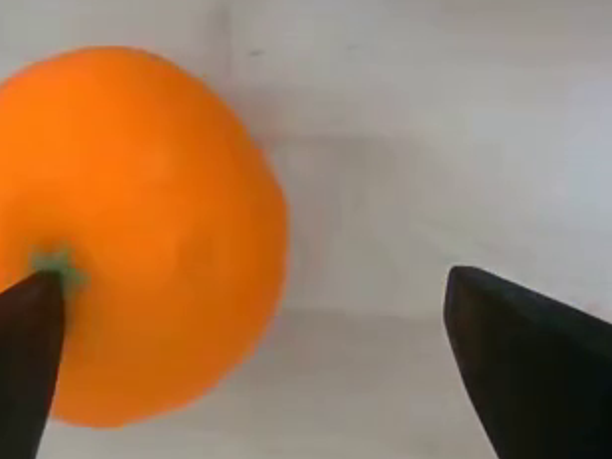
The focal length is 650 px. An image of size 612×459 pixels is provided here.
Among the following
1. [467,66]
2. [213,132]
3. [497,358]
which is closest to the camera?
[497,358]

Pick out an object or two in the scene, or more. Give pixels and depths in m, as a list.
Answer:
- orange (98, 229): 0.110 m

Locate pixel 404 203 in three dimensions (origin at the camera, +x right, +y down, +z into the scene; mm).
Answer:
(23, -7, 167)

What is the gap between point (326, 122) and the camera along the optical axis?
0.532 feet

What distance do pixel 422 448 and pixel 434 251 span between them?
52mm

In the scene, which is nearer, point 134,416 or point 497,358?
point 497,358

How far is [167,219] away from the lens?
11.1 centimetres

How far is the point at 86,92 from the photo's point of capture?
0.11 metres

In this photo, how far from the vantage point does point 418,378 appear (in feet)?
0.57

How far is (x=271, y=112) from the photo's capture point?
0.528 ft

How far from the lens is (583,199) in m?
0.17

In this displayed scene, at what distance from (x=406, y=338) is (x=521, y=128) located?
5.9cm

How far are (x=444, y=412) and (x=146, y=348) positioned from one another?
0.299ft

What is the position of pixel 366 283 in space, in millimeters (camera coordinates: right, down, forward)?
(14, 13, 170)

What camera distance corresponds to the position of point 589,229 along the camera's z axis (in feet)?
0.56

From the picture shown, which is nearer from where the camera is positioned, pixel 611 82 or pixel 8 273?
pixel 8 273

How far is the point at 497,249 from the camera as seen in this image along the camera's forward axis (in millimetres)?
170

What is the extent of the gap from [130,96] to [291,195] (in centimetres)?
6.0
